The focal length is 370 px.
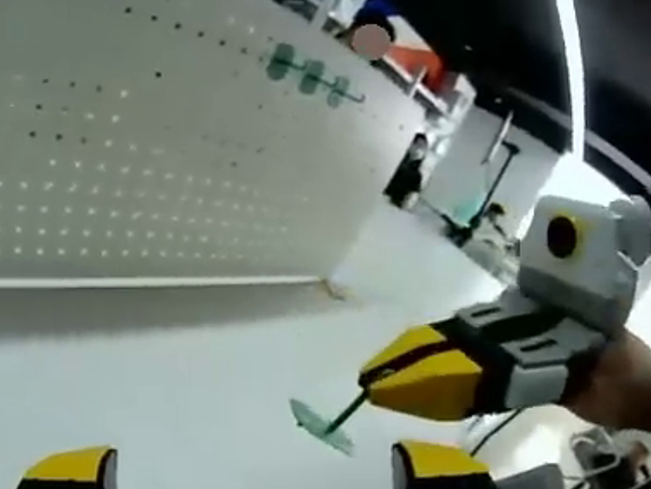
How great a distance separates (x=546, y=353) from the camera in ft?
0.484

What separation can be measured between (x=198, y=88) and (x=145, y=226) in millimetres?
168

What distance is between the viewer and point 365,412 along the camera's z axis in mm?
437

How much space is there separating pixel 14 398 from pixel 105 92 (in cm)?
28.7

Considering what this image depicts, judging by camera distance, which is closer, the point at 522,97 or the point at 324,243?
the point at 324,243

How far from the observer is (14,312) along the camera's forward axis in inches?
10.59

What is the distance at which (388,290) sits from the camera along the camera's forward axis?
85.5 cm

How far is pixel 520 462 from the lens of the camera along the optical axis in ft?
1.644

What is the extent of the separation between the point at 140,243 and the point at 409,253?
1019 millimetres

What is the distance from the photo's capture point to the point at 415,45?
13.567ft

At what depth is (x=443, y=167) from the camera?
522.6cm

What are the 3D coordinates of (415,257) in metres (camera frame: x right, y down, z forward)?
(0.321, 0.041, 1.266)

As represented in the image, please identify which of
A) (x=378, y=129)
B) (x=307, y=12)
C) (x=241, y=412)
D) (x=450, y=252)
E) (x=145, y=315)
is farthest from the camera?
(x=307, y=12)

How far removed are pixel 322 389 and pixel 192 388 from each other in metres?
0.173

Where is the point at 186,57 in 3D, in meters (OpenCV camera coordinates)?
(-0.124, -0.185, 0.304)

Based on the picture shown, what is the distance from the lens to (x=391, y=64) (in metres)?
3.467

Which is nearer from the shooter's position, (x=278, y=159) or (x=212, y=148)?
(x=212, y=148)

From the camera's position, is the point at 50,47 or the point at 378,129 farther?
the point at 378,129

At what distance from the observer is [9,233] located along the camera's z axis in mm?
265

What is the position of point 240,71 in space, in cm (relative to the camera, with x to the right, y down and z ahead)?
(-8.2, -18.6, 35.2)

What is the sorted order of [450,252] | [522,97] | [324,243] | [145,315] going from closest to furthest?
[145,315], [324,243], [450,252], [522,97]

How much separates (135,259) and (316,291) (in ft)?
1.125

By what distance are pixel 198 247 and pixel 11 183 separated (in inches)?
10.02
